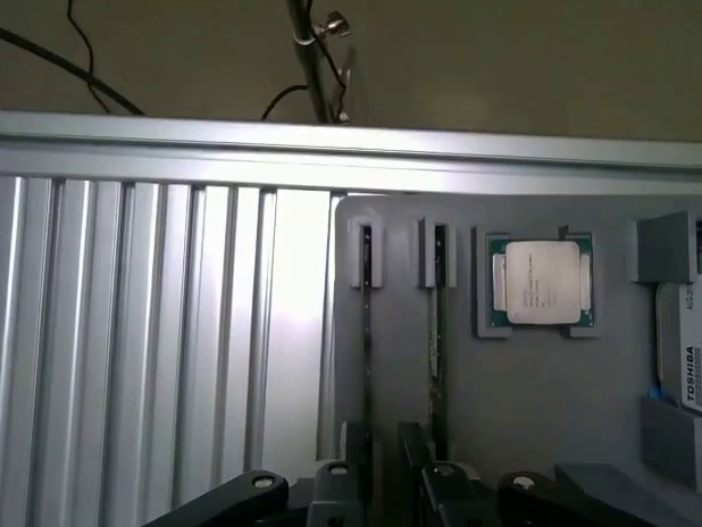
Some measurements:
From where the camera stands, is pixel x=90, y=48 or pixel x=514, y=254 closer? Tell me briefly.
Pixel x=514, y=254, I think.
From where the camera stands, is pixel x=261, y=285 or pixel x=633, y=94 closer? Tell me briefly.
Pixel x=261, y=285, I think.
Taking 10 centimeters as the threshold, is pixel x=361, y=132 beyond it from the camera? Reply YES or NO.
YES
